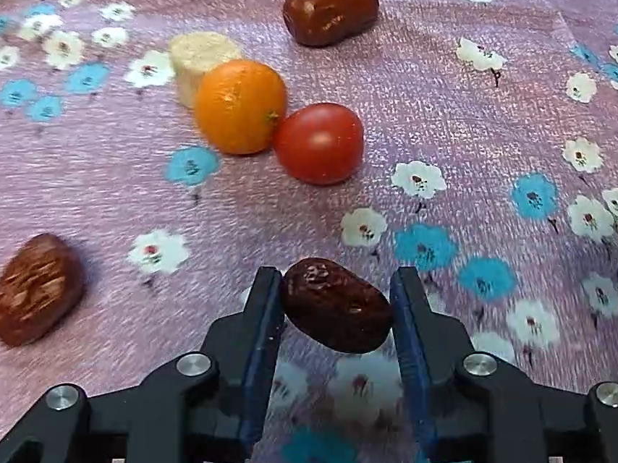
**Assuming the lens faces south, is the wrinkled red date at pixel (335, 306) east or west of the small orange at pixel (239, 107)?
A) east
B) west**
B

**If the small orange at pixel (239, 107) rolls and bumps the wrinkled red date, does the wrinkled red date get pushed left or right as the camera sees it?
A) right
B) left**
A

